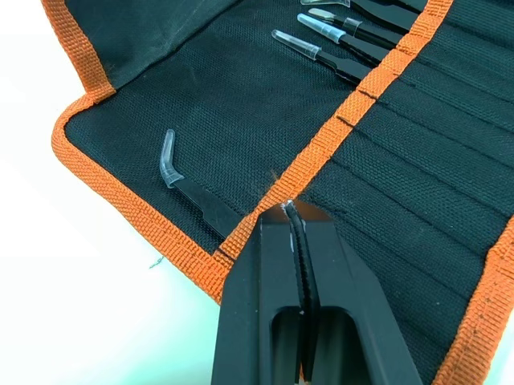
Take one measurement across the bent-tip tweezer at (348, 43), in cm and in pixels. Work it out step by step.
Physical span: about 4.2 cm
Opposite edges: (300, 23), (382, 58)
Span in pixels = sqrt((382 - 300)^2 + (58 - 23)^2) = 89 px
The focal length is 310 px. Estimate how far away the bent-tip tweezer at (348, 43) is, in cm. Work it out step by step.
Depth = focal length * physical span / span in pixels = 310 * 4.2 / 89 = 14.6 cm
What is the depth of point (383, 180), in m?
0.108
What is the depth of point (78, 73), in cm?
13.0
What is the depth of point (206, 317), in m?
0.103
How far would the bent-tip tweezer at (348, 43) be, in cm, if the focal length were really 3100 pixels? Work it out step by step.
Depth = focal length * physical span / span in pixels = 3100 * 4.2 / 89 = 146.3 cm
